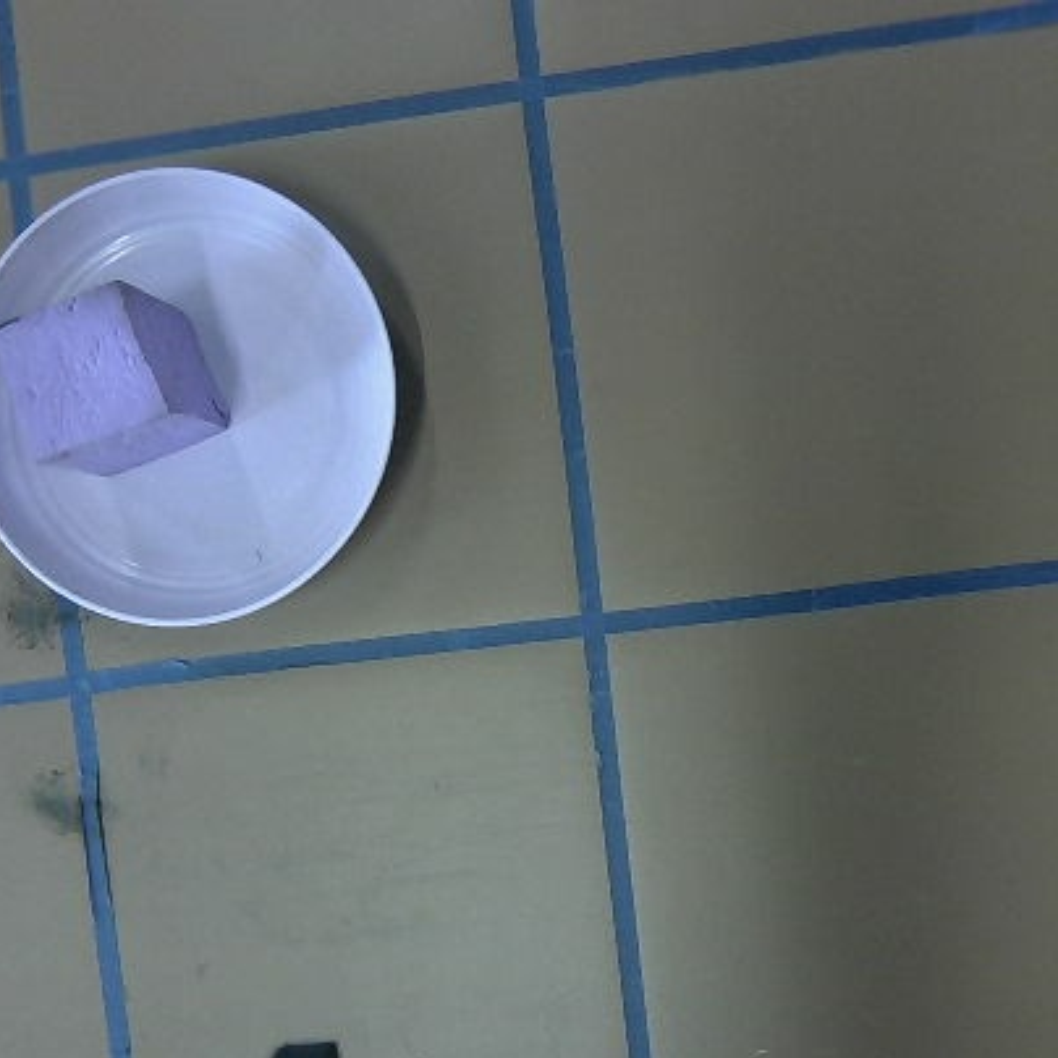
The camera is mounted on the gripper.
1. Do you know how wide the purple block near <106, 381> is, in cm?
8.4 centimetres
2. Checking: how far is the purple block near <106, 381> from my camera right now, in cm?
49.0 centimetres
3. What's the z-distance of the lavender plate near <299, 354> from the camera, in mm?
543 millimetres
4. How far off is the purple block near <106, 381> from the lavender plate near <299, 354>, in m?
0.087 metres
